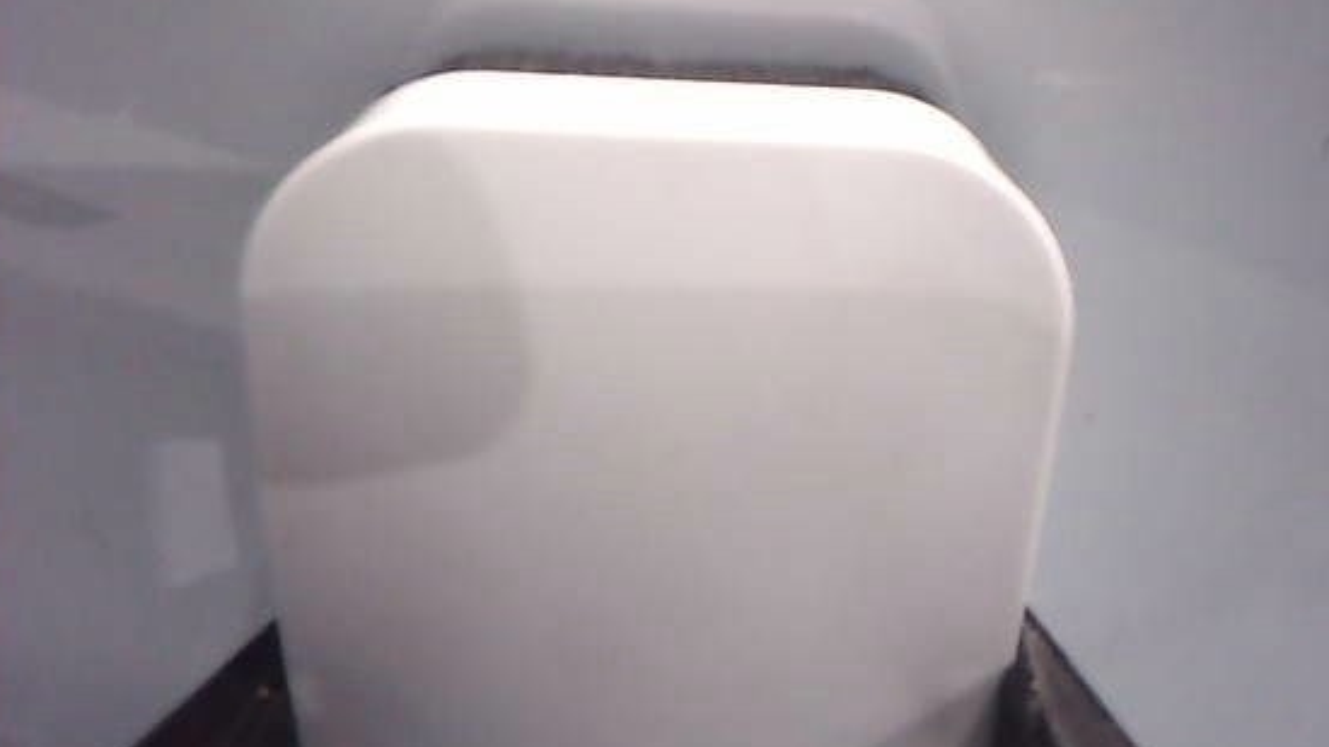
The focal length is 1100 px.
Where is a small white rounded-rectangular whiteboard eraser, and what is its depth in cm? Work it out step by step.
Pixel: (658, 383)
Edge pixels: (257, 436), (1052, 436)
Size in pixels = 1052 - 257 = 795 px
True size ≈ 5.6 cm
Distance = focal length · true size / size in pixels = 1100 · 5.6 / 795 = 7.7 cm
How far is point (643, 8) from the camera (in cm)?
9.8
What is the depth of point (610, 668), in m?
0.083
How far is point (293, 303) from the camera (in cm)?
7.3
